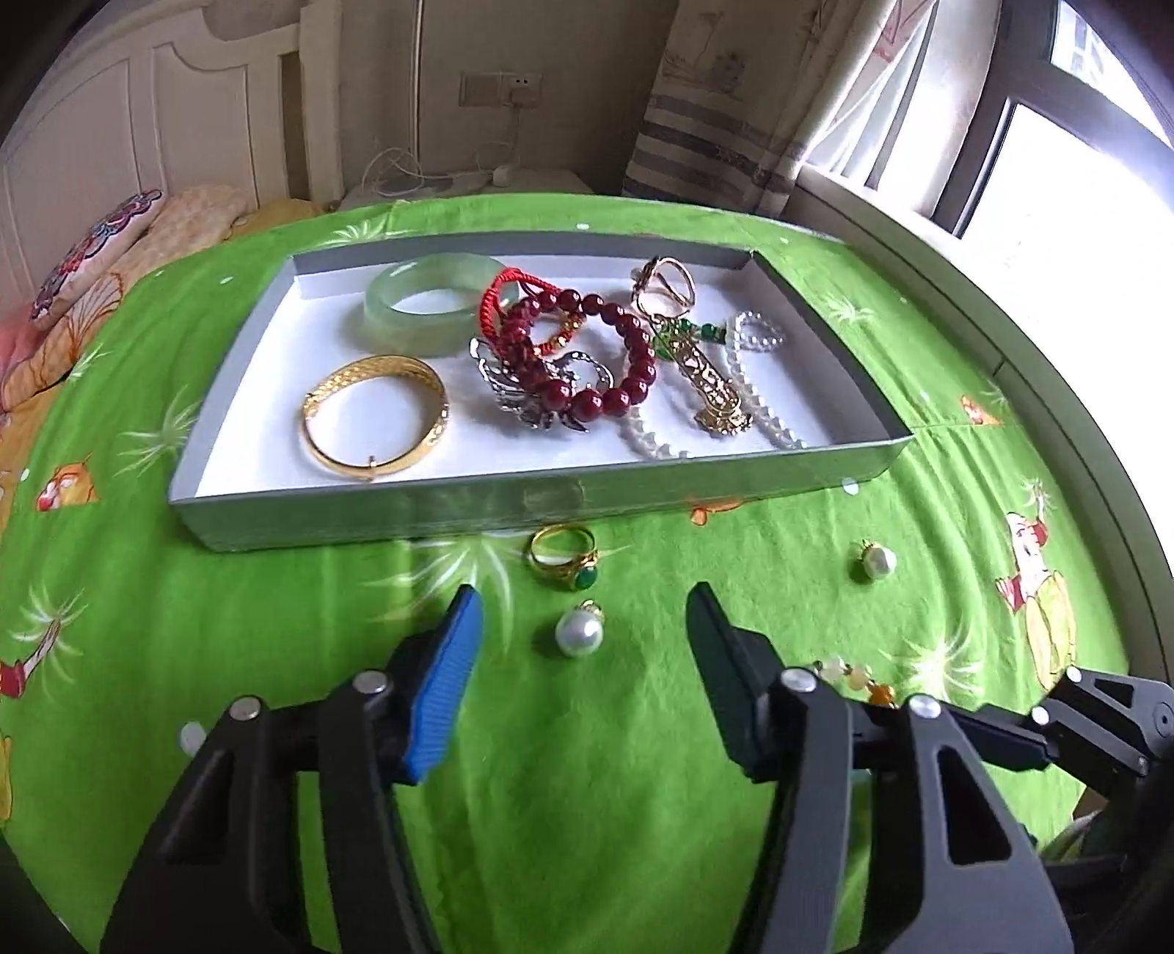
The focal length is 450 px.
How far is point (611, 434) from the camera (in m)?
0.177
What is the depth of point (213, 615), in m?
0.110
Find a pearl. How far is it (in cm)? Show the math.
Pixel: (580, 627)
Edges: (558, 645), (603, 617)
Apparent span = √((603 - 558)² + (645 - 617)²) = 53 px
Actual span ≈ 1.5 cm
Depth = focal length × actual span / apparent span = 450 × 1.5 / 53 = 12.7 cm
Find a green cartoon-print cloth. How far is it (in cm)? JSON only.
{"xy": [585, 816], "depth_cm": 9.8}
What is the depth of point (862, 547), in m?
0.165
